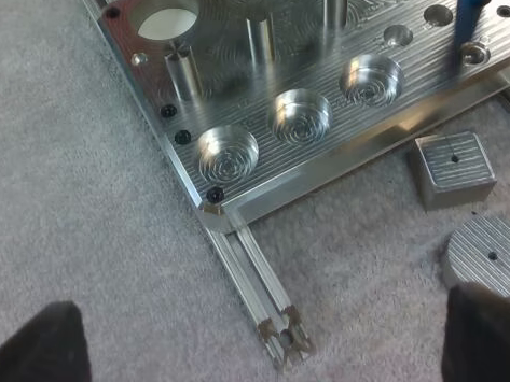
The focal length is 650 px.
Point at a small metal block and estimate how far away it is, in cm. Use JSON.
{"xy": [451, 167], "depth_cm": 40.8}
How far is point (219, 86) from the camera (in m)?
0.422
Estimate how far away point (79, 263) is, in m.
0.433
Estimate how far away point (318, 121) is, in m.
0.404
